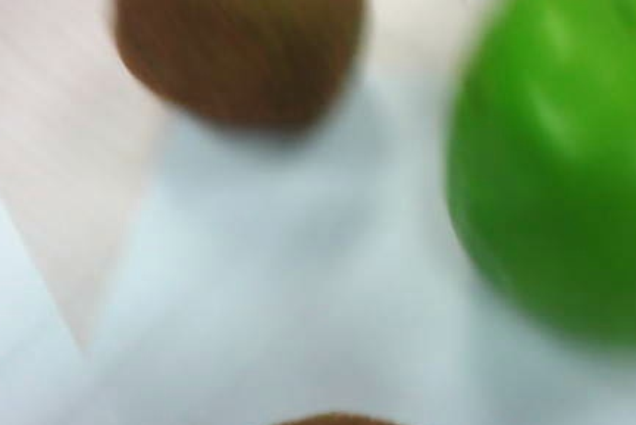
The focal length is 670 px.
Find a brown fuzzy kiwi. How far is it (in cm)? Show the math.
Location: (238, 22)
Opposite edges: (115, 28), (360, 28)
Apparent size = 360 - 115 = 245 px
Actual size ≈ 6.6 cm
Depth = focal length · actual size / apparent size = 670 · 6.6 / 245 = 18.0 cm
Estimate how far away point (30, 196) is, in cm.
20.6
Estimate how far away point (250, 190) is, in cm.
19.7
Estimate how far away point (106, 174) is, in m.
0.206
